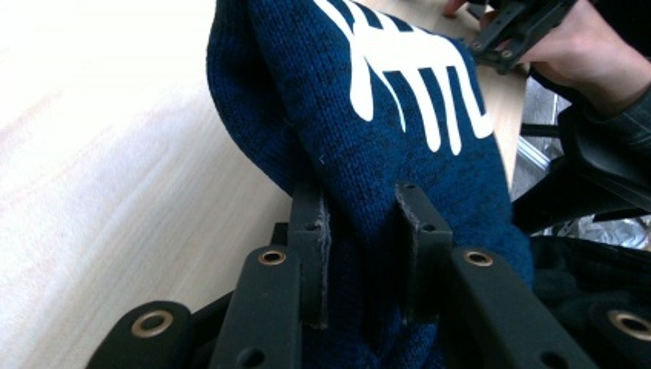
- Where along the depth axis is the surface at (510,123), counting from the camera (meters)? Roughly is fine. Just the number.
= 0.31
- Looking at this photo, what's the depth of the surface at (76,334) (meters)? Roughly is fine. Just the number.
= 0.14
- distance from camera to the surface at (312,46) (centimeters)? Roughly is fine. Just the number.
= 9
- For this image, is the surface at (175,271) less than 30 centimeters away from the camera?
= yes
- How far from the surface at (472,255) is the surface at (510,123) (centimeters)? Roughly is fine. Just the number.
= 29
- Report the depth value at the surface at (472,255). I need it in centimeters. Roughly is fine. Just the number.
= 7
